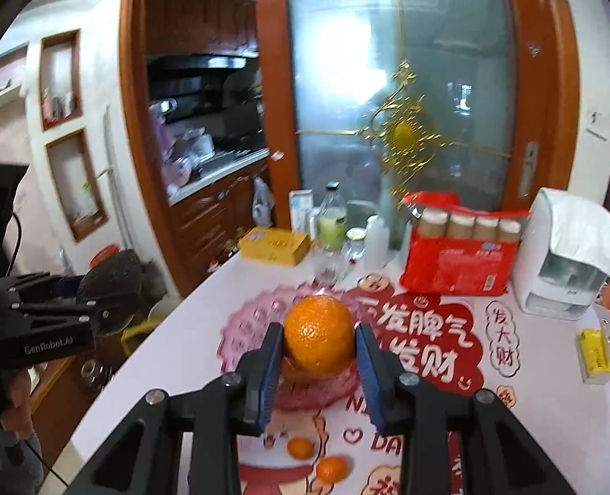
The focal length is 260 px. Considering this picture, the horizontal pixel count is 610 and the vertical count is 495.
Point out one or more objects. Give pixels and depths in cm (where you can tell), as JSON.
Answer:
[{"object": "small yellow carton", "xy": [595, 354]}, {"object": "pink glass plate", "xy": [250, 330]}, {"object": "avocado", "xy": [112, 284], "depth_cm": 15.9}]

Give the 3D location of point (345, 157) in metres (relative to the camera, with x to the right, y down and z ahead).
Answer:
(0.111, -0.257, 0.701)

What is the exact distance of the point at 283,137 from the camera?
0.710 metres

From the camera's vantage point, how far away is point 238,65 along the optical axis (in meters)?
1.753

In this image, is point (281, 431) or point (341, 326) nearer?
point (341, 326)

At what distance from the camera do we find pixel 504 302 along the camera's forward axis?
0.500 meters

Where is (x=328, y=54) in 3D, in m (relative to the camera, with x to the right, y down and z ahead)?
(0.054, -0.525, 0.559)

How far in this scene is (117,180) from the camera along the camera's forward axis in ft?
3.732

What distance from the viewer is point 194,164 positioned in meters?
1.455

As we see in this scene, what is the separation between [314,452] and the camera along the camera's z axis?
0.295m

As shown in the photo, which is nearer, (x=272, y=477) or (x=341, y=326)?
(x=341, y=326)

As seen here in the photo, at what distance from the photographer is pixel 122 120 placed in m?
0.930

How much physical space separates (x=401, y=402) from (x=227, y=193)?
1804 mm

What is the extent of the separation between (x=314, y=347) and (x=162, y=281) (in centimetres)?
164.0

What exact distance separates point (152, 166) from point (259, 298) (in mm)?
994

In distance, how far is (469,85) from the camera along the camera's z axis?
1.483 feet

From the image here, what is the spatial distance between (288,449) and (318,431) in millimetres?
63

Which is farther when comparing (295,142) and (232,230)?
(232,230)
